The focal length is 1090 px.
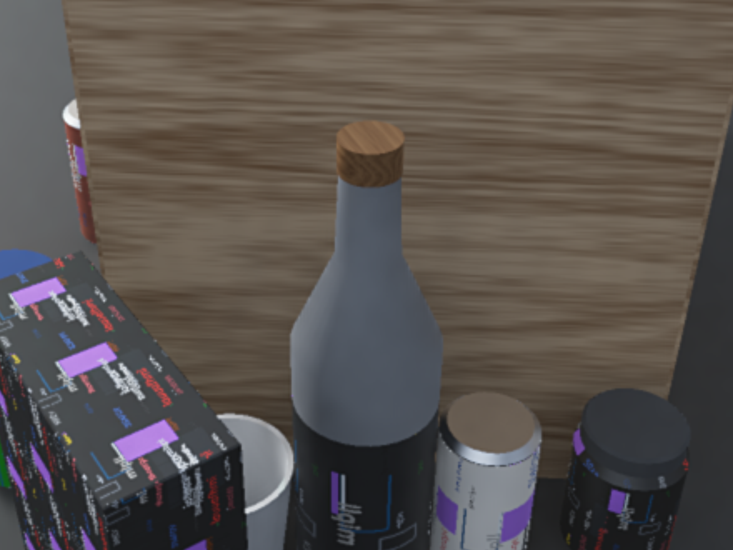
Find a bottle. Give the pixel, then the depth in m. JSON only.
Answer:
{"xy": [365, 407], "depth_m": 0.521}

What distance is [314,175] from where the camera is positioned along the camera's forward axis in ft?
1.95

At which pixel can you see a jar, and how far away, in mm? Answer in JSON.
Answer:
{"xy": [625, 480], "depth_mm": 618}

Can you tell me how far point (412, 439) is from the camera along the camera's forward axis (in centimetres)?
54.4

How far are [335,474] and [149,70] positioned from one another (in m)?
0.23

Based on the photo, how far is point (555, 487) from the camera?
71.9 centimetres

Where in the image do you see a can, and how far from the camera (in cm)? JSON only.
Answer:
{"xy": [482, 505], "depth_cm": 57.4}

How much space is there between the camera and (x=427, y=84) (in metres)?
0.56

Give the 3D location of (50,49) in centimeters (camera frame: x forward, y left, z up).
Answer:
(124.2, 37.0, 26.4)

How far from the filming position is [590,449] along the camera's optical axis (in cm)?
62.5

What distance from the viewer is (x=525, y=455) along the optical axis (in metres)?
0.56

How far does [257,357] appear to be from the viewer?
0.68 meters

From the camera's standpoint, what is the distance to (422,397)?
20.97 inches

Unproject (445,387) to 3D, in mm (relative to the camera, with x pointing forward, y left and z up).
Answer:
(683, -49, -69)
